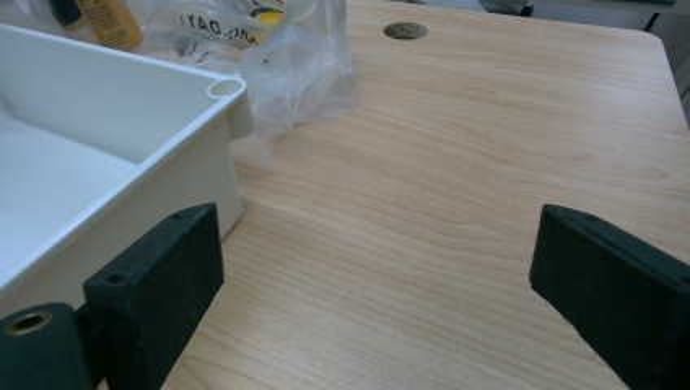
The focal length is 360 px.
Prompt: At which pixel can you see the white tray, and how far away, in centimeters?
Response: (98,153), 26.1 cm

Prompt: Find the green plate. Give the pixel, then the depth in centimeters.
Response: I can't tell, because I don't see any green plate.

